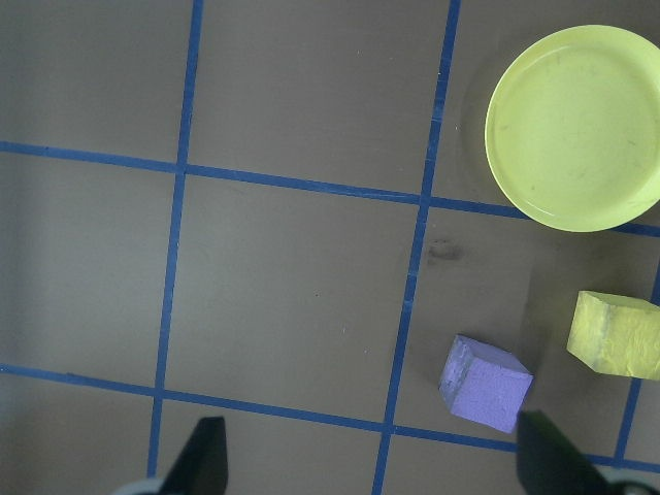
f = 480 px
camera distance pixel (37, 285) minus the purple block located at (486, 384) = 8.2cm.
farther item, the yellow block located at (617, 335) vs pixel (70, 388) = Pixel (70, 388).
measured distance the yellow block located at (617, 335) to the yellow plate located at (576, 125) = 19.5cm.
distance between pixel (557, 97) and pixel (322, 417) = 39.1cm.
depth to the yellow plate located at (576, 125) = 44.6cm.
